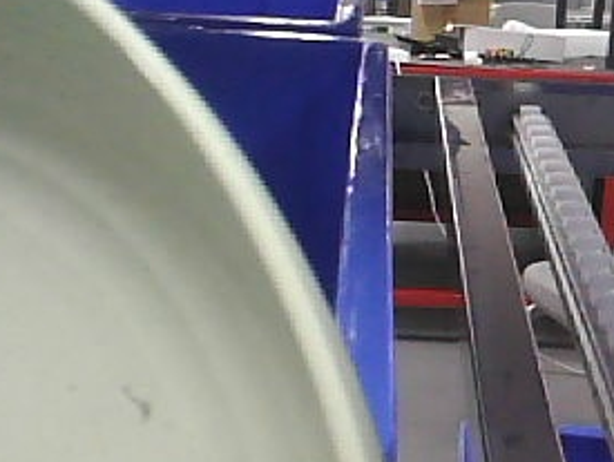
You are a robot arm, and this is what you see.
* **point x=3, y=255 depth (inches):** 7.2
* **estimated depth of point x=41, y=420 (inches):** 7.0
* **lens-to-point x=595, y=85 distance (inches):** 46.5
